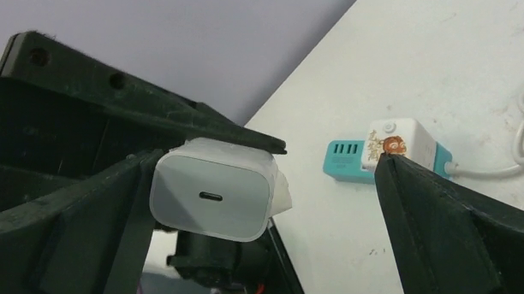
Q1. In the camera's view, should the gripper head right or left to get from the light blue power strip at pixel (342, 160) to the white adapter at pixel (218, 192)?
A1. Left

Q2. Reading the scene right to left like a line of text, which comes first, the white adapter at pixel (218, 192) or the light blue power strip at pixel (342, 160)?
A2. The light blue power strip

